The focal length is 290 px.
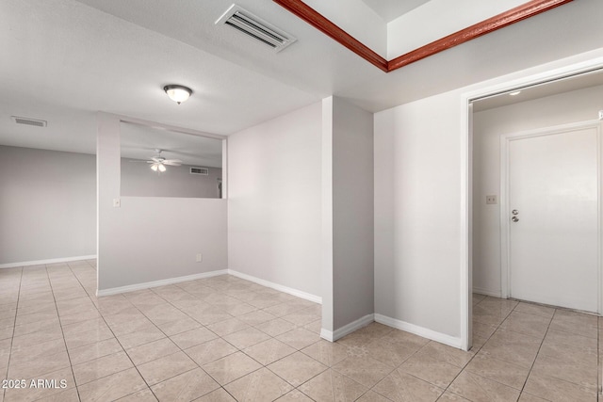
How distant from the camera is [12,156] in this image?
19.5ft

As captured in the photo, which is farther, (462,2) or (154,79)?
(154,79)

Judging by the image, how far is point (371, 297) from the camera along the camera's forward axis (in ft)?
10.1

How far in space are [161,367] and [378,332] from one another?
6.27ft

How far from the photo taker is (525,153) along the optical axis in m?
3.63

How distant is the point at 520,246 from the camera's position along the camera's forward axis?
144 inches

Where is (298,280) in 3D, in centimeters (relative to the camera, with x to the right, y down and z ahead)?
(-5, 108, 393)

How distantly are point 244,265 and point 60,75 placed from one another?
340 cm

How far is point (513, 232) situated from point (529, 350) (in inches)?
69.2

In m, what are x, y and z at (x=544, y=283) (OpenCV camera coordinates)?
(2.94, 1.00, 3.48)

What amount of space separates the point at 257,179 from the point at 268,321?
229 cm

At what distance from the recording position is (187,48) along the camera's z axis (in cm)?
238

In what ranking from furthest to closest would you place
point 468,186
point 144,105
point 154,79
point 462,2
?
point 144,105 > point 154,79 > point 468,186 > point 462,2

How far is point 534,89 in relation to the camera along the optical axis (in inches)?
126

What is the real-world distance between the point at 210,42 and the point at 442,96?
201cm

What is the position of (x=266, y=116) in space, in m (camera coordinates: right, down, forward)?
(-0.52, -1.24, 4.19)

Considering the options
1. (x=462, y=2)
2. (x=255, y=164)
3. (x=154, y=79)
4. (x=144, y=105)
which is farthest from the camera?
(x=255, y=164)

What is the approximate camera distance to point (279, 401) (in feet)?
5.94

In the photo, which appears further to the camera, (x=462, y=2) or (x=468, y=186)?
(x=468, y=186)

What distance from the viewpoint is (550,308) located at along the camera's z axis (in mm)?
3359

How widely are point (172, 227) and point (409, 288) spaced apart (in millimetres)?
3657

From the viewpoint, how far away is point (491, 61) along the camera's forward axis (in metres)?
2.04
